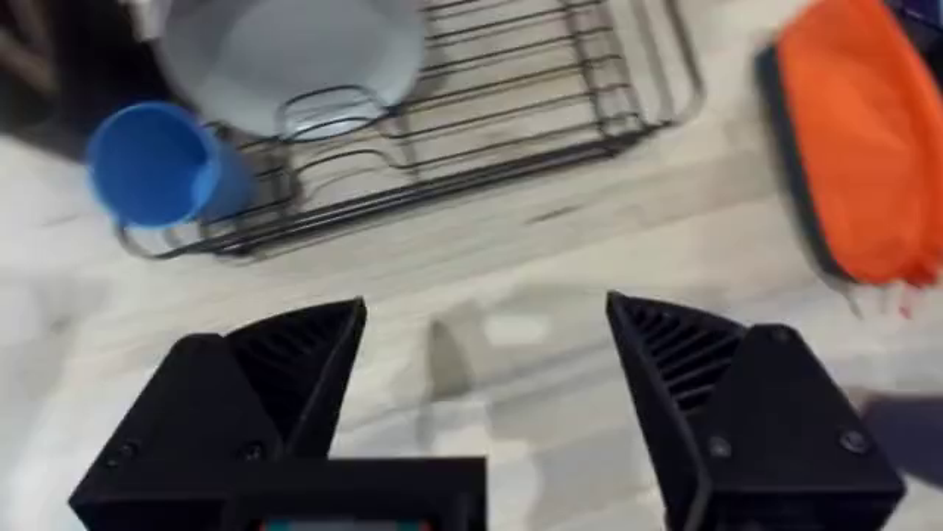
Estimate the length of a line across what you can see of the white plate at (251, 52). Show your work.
Physical span ≈ 17.5 cm
Opposite edges: (165, 70), (419, 70)
Span in pixels = 419 - 165 = 254 px
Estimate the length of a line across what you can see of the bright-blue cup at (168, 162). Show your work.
Physical span ≈ 8.2 cm
Opposite edges: (159, 101), (178, 223)
Span in pixels = √((178 - 159)² + (223 - 101)²) = 123 px
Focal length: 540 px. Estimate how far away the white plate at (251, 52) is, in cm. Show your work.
Depth = focal length · physical span / span in pixels = 540 · 17.5 / 254 = 37.2 cm
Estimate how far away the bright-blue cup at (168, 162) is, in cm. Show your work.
Depth = focal length · physical span / span in pixels = 540 · 8.2 / 123 = 36.0 cm
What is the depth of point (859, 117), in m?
0.40
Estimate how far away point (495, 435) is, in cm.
42.0
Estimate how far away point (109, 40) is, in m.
0.39
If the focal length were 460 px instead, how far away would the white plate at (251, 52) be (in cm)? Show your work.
Depth = focal length · physical span / span in pixels = 460 · 17.5 / 254 = 31.7 cm
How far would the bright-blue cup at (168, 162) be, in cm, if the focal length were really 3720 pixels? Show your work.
Depth = focal length · physical span / span in pixels = 3720 · 8.2 / 123 = 248.0 cm
